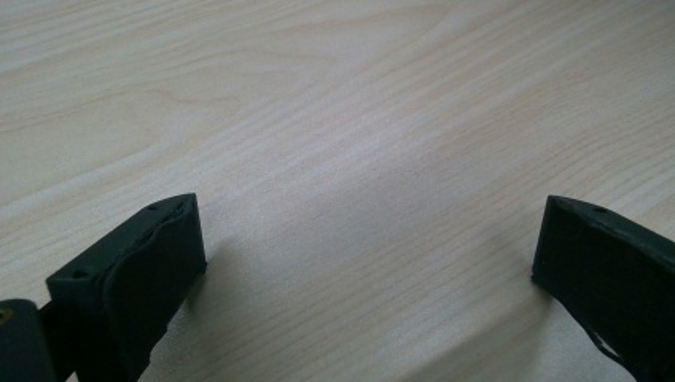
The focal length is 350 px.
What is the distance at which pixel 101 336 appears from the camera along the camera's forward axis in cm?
5.5

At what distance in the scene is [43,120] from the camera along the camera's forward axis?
0.396 ft

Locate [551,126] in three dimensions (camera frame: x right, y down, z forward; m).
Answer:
(0.073, -0.022, 0.117)

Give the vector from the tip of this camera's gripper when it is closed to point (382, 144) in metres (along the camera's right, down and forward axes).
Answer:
(0.005, -0.023, 0.001)

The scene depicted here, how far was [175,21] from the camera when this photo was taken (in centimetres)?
14.3

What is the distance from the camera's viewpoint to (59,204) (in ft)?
0.35

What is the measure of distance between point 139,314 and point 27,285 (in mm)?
60

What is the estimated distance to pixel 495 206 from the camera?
0.10m

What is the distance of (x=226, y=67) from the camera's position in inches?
5.14

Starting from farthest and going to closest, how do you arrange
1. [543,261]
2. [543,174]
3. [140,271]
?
1. [543,174]
2. [543,261]
3. [140,271]

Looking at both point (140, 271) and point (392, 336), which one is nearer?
point (140, 271)

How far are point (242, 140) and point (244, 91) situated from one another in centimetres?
2.2

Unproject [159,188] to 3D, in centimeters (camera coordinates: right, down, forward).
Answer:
(-5.6, -0.1, 10.8)

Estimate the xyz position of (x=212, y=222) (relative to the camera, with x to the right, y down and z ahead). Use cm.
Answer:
(-3.7, 0.9, 10.3)

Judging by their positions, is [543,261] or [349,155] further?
[349,155]

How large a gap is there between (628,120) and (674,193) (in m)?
0.03

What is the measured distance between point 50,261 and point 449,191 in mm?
118

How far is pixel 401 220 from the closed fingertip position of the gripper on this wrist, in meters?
0.01

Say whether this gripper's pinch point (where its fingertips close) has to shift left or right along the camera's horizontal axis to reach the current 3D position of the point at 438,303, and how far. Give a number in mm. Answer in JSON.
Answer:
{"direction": "right", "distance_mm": 17}

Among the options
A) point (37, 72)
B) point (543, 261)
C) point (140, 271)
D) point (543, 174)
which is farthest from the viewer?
point (37, 72)

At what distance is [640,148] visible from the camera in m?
0.11

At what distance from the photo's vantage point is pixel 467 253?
0.319 feet

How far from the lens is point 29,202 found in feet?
0.35

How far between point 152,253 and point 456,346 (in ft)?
0.24

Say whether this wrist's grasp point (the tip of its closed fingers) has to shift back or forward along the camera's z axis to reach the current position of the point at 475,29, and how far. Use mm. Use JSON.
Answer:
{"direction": "forward", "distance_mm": 25}

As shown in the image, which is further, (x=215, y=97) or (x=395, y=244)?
(x=215, y=97)

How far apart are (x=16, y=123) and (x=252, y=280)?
10.4 centimetres
